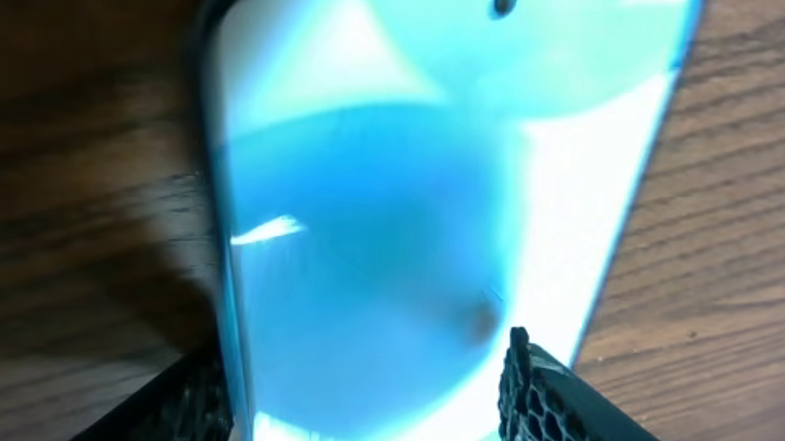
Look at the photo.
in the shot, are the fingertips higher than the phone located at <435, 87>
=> No.
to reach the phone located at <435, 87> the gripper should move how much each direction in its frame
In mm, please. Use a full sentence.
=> Measured from the fingertips in the gripper frame, the phone located at <435, 87> lies 10 millimeters right, 50 millimeters up and 5 millimeters forward.
